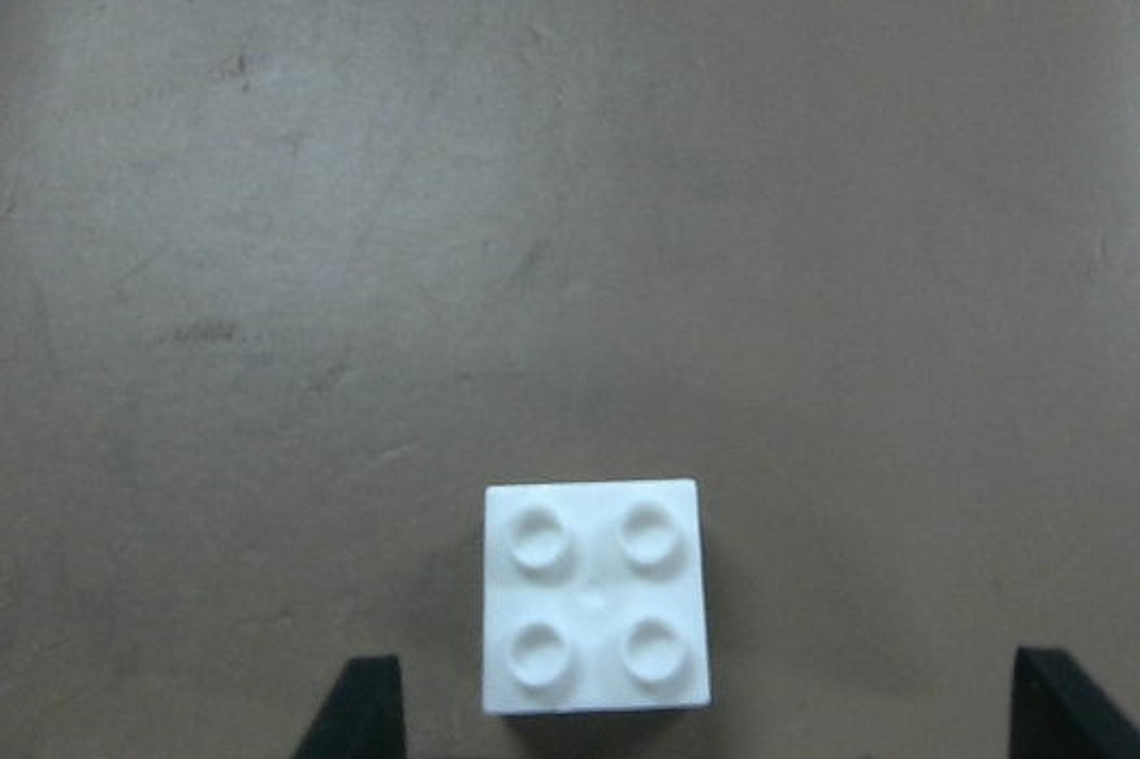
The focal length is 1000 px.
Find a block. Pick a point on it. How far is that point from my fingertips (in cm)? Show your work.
Where the fingertips would meet: at (703, 684), depth ~ 16.0 cm
Block: at (591, 565), depth ~ 14.3 cm
Forward = object depth - fingertip depth = 14.3 - 16.0 = -1.7 cm
Right of the fingertips ~ -1.7 cm
Down from the fingertips ~ -2.3 cm
Total distance = sqrt(forward**2 + right**2 + down**2) = sqrt((-1.7)**2 + (-1.7)**2 + (-2.3)**2) = 3.3 cm
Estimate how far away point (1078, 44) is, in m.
0.20
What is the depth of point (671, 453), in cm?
17.0
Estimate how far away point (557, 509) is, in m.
0.14
